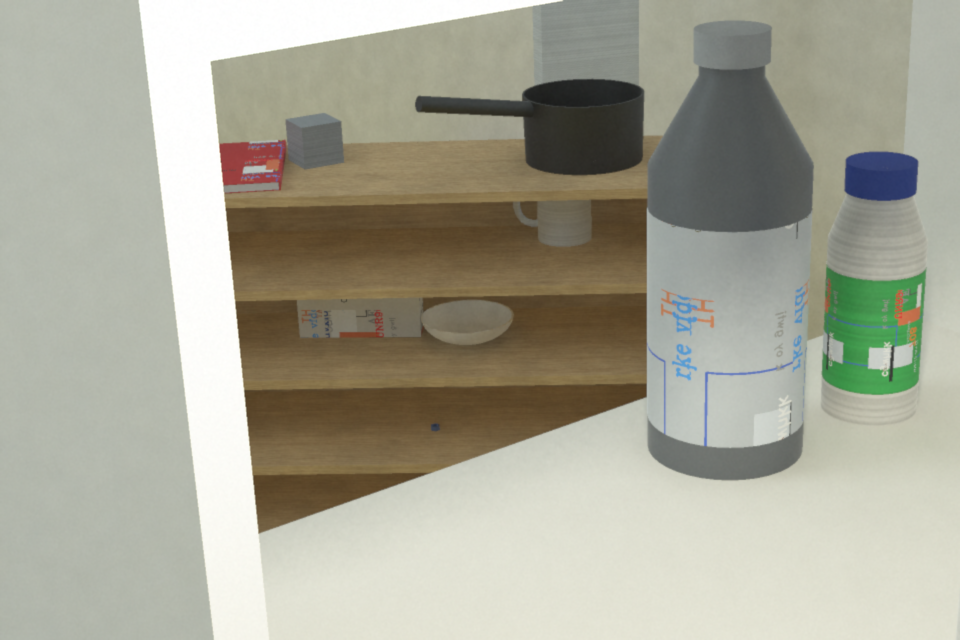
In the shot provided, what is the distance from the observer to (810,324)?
10.770 ft

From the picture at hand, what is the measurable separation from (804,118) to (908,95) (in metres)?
2.429

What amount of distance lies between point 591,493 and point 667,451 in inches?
1.56

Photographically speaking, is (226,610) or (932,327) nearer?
(226,610)

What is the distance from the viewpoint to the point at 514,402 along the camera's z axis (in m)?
2.438

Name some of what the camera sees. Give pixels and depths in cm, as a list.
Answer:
- bottle [728, 269]: 61.6 cm

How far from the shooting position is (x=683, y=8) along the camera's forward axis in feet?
10.838

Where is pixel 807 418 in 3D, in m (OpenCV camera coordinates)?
(0.145, 0.044, 0.702)

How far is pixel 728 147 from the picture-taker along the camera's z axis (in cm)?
60.7

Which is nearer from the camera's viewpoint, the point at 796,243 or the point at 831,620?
the point at 831,620

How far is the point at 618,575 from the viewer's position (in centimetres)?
58.4

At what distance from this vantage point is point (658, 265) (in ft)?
2.086

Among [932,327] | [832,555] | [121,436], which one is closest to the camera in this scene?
[121,436]

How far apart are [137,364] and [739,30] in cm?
38.6

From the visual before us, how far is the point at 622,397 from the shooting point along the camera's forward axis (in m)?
2.440

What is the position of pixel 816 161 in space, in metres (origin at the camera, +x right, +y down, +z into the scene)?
(0.671, -0.316, 3.156)

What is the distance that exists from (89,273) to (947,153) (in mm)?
567

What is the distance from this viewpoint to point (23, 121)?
0.977ft
